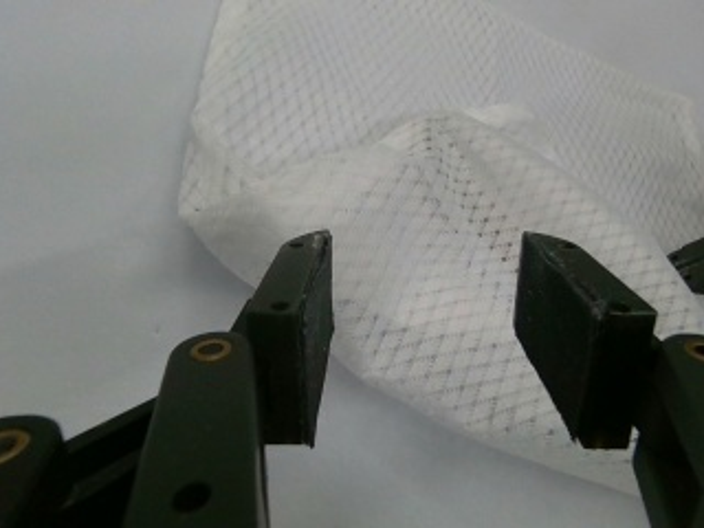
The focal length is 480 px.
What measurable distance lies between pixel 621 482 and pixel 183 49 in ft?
0.80

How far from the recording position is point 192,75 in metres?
0.19

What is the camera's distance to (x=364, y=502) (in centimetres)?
15.3

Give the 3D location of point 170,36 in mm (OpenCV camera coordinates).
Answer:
(-73, -92, 195)

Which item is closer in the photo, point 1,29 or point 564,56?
point 1,29

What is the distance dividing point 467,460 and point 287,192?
11.6 centimetres

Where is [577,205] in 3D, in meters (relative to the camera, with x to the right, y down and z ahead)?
(0.098, -0.025, 0.203)

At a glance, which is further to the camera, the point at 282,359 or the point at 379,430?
the point at 379,430

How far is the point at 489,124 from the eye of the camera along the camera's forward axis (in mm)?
232

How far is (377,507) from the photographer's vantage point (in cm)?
15.4

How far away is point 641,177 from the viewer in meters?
0.26

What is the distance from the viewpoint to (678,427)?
0.06m

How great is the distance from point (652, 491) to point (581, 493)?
0.440 ft

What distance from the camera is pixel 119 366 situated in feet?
0.48

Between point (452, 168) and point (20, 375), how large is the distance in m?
0.17

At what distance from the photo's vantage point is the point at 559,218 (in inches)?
7.92

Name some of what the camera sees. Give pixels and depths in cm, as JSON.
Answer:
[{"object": "netting", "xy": [441, 251], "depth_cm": 18.4}]

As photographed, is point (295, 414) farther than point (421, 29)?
No
